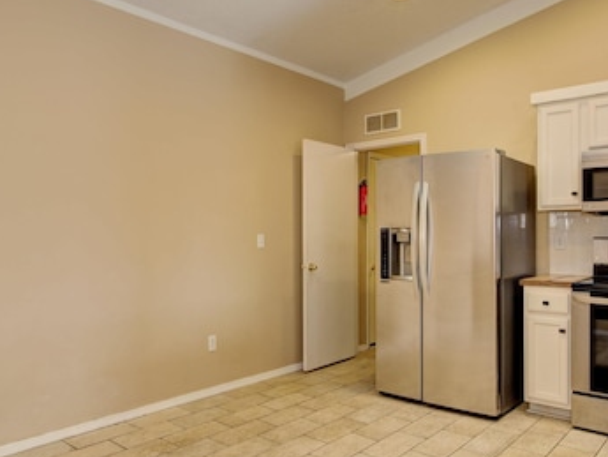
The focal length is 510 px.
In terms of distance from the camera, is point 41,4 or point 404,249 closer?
point 41,4

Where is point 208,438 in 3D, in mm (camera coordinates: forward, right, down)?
(3139, -590, 1301)

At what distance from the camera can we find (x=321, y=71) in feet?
16.3

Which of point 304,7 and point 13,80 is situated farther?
point 304,7

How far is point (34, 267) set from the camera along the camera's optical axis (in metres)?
3.01

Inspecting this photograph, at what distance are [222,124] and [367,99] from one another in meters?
1.77

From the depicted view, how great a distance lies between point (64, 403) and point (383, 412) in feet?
6.95

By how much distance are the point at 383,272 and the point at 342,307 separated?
1.07 metres

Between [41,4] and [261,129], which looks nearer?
[41,4]

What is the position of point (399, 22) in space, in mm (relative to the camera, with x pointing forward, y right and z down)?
(4191, 776, -1680)

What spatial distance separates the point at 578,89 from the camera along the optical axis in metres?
3.53

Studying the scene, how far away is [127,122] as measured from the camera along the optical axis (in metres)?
3.47

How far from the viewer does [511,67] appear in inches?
166

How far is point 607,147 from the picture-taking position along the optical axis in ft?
11.3

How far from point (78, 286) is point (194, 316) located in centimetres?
94

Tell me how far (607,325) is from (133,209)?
315 cm

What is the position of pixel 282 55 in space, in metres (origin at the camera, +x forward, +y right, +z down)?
(4.53, -0.19, -1.52)

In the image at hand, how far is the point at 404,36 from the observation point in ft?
14.6

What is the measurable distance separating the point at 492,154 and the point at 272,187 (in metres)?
1.88

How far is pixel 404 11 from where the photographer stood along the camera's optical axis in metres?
4.03

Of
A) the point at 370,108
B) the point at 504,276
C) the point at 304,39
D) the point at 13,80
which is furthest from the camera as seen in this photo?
the point at 370,108

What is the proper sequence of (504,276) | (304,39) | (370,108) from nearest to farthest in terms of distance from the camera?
1. (504,276)
2. (304,39)
3. (370,108)

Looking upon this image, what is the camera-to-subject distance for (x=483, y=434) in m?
3.21
